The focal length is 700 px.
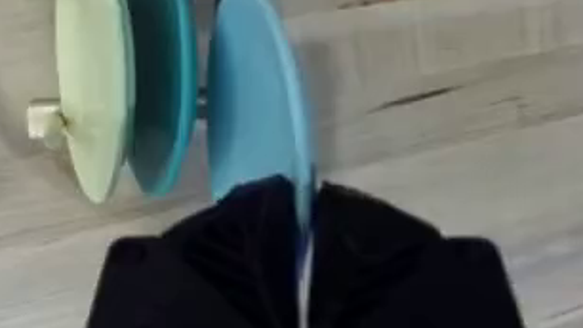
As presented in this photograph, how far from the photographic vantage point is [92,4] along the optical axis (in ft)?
0.864

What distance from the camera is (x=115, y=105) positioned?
24.3cm

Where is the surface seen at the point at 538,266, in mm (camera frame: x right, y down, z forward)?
(164, 68, 465)

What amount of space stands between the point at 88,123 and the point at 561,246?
328 mm

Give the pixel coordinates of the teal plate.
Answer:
(159, 56)

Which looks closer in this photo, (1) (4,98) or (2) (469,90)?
(1) (4,98)

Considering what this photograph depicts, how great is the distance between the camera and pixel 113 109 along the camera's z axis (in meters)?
0.246

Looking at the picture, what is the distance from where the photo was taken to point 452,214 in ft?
1.424

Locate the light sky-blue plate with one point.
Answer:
(252, 98)

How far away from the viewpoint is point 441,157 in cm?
42.2

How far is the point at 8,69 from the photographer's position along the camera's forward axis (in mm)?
337

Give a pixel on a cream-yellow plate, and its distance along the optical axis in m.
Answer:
(88, 61), 0.279 m

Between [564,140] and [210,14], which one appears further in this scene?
[564,140]

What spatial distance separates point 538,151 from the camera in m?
0.443

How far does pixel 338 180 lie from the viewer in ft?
1.328

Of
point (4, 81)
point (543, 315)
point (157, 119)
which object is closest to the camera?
point (157, 119)

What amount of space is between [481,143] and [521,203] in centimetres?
5.2

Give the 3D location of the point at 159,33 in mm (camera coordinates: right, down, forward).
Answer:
(-49, -49, 259)

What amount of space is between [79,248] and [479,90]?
0.247 meters

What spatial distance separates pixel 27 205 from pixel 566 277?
1.138 feet
